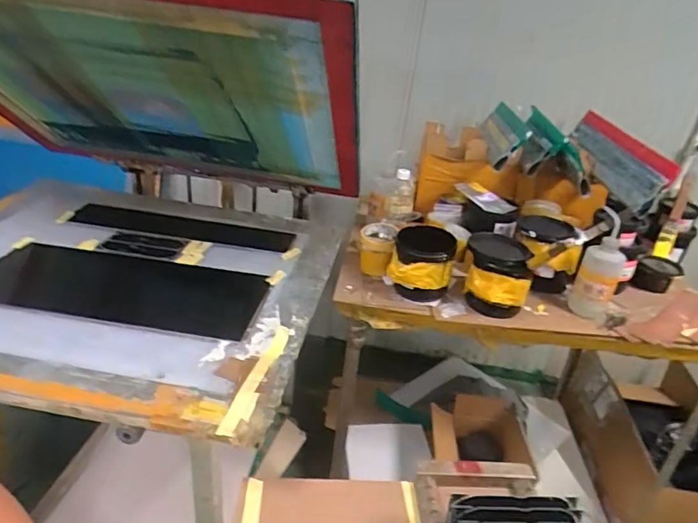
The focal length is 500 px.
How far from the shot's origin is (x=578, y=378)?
1.826 m

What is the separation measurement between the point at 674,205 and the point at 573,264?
0.393 meters

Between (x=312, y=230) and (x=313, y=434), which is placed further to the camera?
(x=313, y=434)

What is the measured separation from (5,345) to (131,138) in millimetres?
604

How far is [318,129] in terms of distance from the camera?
3.139 ft

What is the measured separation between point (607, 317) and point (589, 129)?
645mm

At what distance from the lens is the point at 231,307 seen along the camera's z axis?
128.6 cm

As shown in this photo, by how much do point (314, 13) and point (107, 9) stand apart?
0.315m

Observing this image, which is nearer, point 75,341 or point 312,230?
point 75,341

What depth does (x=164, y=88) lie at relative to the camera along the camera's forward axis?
926 mm

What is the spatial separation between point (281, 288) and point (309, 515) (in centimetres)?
43.3

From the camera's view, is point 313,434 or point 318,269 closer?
point 318,269

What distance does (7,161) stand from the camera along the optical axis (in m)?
1.744

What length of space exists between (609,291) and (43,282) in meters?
1.317

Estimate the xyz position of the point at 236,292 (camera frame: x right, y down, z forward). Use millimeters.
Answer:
(-289, 80, 1281)

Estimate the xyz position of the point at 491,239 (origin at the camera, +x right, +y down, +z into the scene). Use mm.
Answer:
(297, -46, 1042)

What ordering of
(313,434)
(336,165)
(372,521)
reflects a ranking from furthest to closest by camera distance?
(313,434) → (336,165) → (372,521)

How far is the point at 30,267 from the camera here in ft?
4.089

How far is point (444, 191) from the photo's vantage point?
4.630 ft

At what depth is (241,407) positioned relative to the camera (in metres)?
0.685

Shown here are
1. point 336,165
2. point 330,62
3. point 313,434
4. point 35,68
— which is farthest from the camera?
point 313,434

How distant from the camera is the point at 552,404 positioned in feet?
6.227

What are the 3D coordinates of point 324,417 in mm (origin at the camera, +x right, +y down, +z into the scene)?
(-88, 561, 1797)
